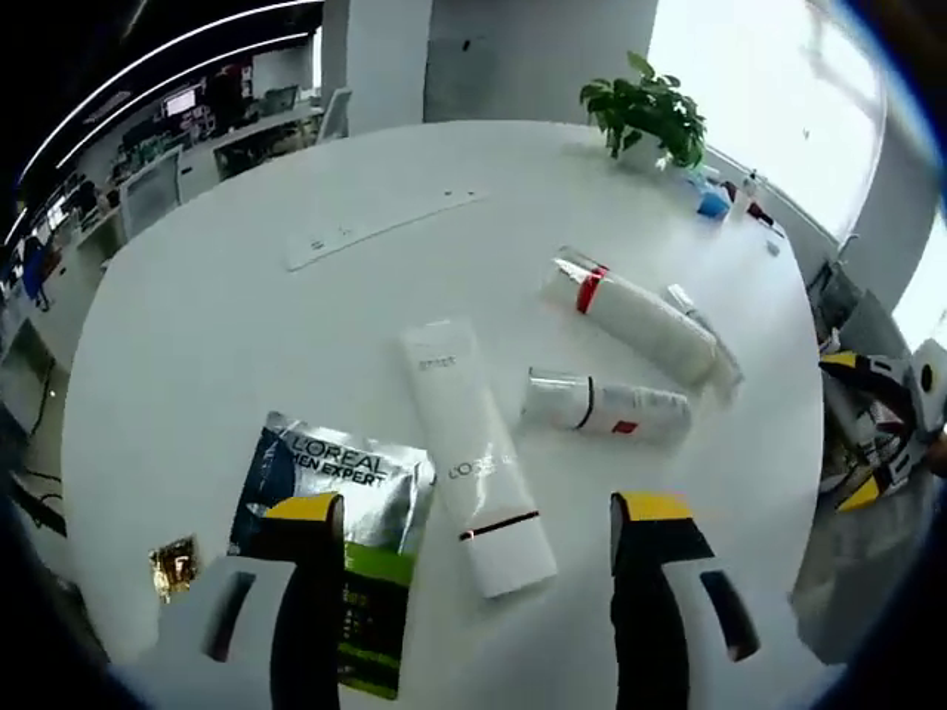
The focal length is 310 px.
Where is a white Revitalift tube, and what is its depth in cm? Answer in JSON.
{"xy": [481, 487], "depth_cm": 14.5}
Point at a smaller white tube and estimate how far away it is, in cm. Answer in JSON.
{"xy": [564, 400], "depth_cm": 18.3}
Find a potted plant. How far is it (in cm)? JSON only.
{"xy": [645, 117], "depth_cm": 52.8}
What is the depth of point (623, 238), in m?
0.378
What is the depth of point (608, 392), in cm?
18.3
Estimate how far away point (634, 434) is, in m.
0.190
